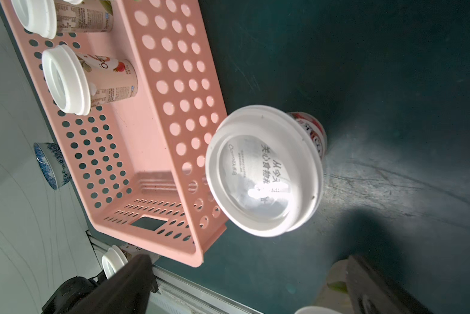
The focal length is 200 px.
If each half of the frame held a separate inventory, which half's inventory, right or left, would contain the yogurt cup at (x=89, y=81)?
(a) right (b) left
=> b
Moving the lid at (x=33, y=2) away from the photo's centre by pushing: which side is the pusher on, left or right?
(a) left (b) right
=> b
